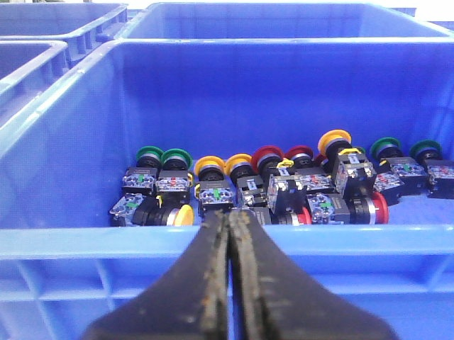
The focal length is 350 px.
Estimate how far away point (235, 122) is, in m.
0.439
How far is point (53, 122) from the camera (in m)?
0.241
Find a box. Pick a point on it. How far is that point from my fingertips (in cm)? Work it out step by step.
Where the fingertips would meet: at (226, 255), depth ≈ 11.6 cm
Box: at (180, 20), depth ≈ 66.8 cm
Ahead = object depth - fingertip depth = 66.8 - 11.6 = 55.2 cm
Right of the fingertips ≈ -8.9 cm
Down from the fingertips ≈ -28.9 cm
Total distance = √(ahead² + right² + down²) = √(55.2² + (-8.9)² + (-28.9)²) = 62.9 cm
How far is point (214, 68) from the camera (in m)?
0.404
